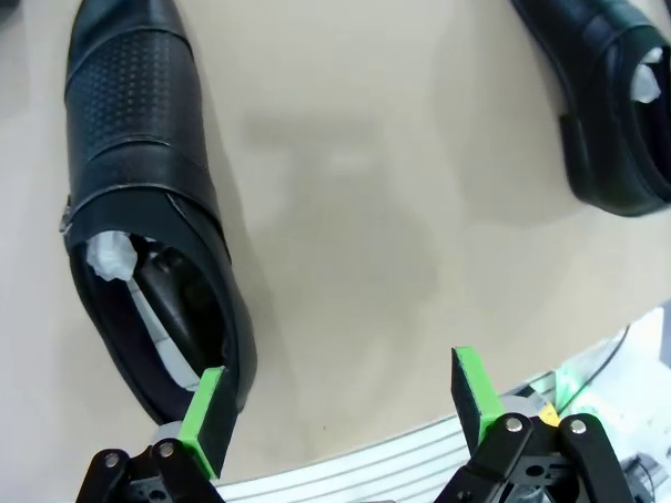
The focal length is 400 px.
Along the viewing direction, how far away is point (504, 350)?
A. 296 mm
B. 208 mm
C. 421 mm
A
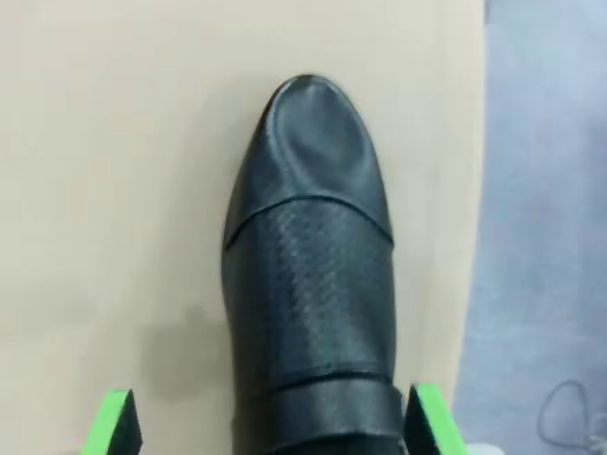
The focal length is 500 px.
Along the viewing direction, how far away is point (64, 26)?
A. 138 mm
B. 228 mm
B
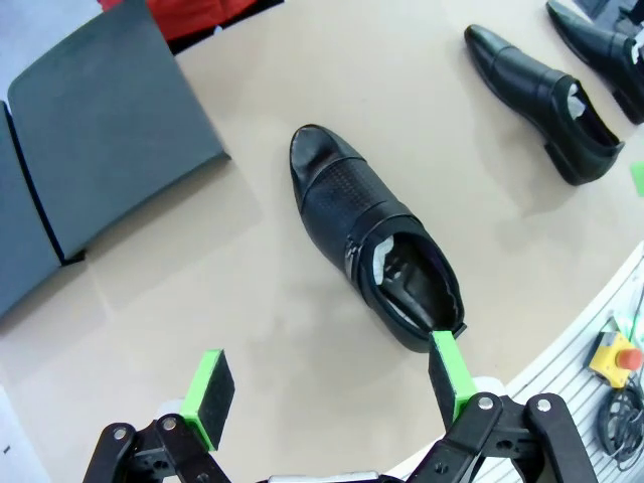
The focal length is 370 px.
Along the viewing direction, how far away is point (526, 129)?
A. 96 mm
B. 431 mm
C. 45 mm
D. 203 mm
B
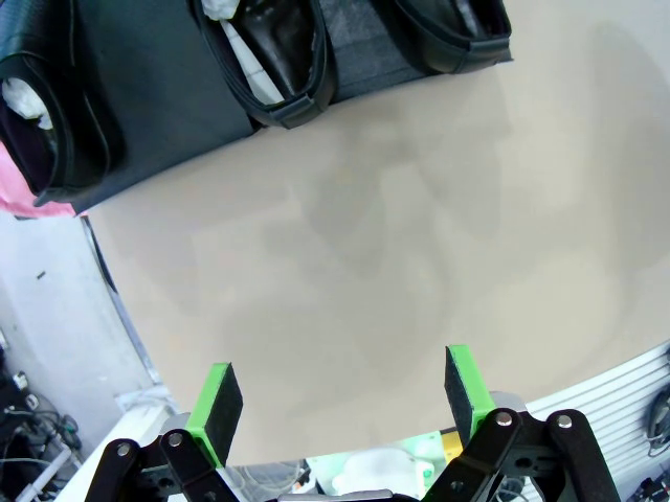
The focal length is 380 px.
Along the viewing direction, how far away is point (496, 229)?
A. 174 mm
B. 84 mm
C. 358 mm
C
